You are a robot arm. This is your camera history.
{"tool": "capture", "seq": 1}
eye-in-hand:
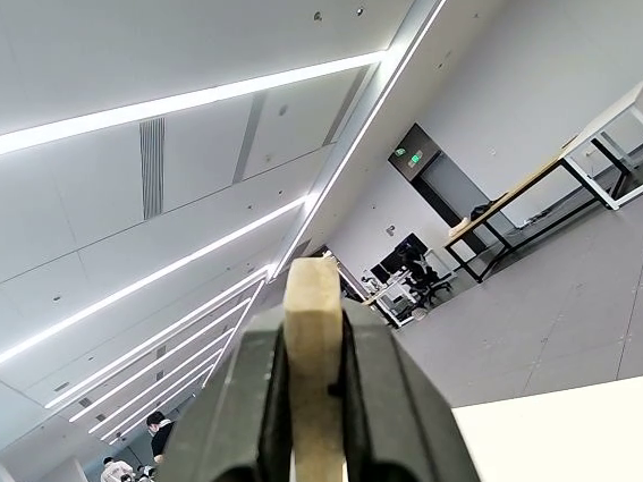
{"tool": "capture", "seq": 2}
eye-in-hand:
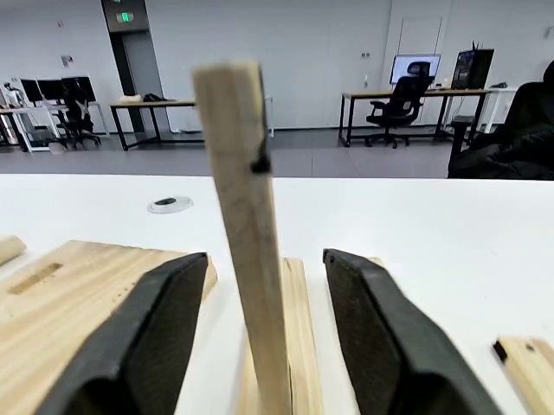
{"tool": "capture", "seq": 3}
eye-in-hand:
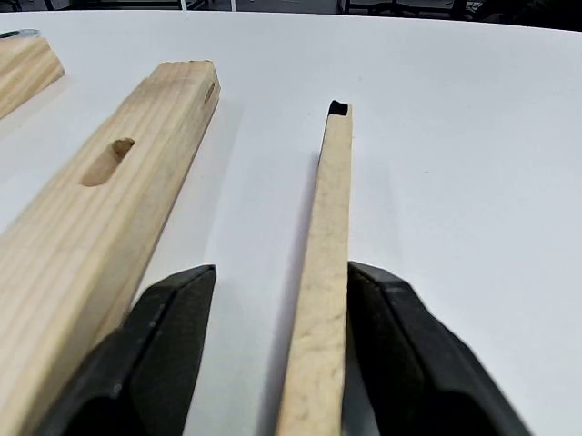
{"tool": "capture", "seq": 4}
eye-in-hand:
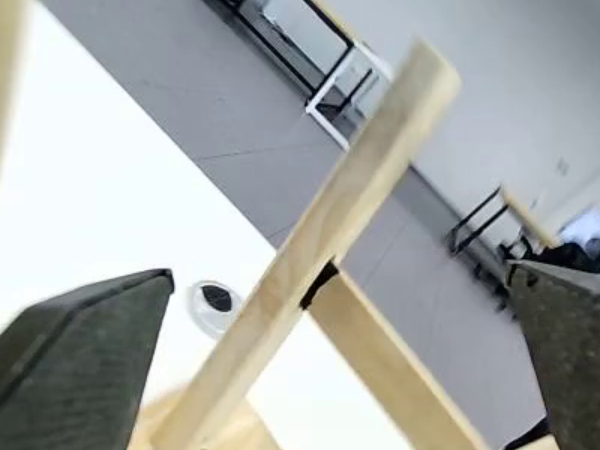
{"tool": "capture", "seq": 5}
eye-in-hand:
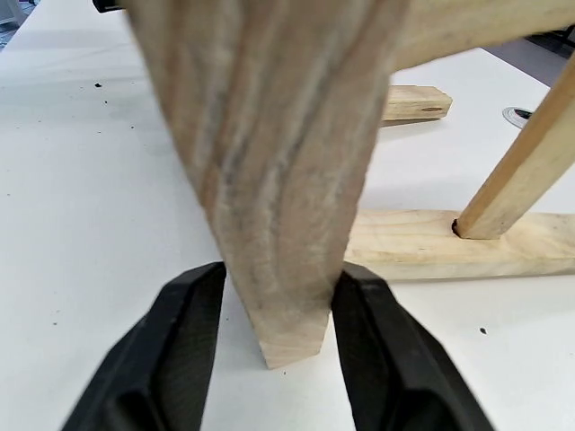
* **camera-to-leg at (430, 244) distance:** 150mm
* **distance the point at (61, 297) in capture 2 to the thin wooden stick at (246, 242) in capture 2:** 203mm
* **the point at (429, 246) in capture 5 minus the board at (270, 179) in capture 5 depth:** 92mm
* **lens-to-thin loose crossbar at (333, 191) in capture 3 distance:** 96mm
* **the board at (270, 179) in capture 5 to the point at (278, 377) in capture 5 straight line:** 98mm
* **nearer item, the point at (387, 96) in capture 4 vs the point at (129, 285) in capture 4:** The point at (129, 285) in capture 4
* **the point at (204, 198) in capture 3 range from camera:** 133mm
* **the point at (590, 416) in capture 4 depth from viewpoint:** 65mm
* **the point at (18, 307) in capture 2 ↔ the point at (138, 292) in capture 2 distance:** 196mm
